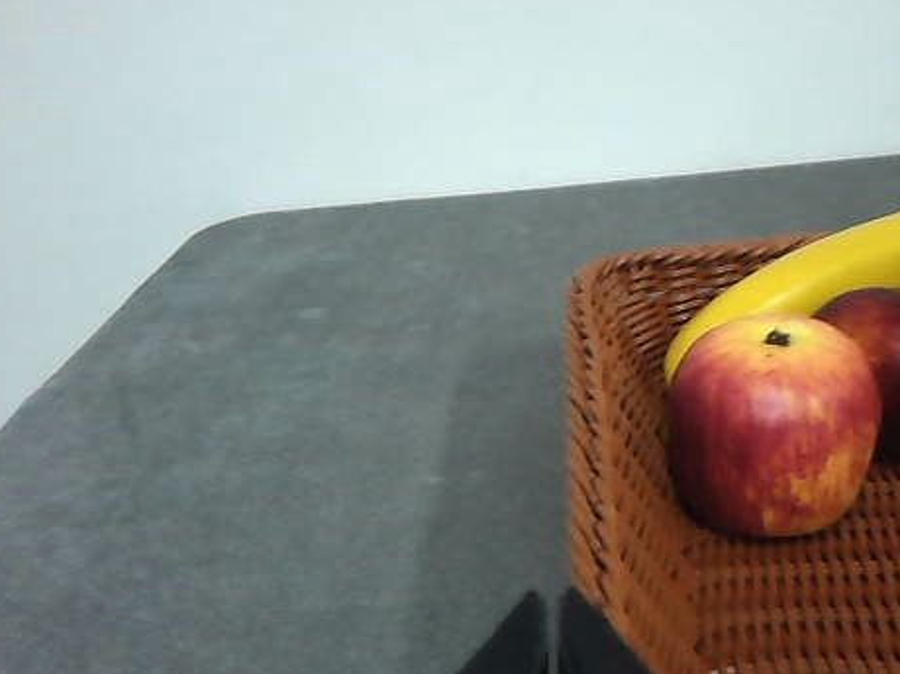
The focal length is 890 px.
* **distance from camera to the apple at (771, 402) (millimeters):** 275
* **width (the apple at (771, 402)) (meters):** 0.066
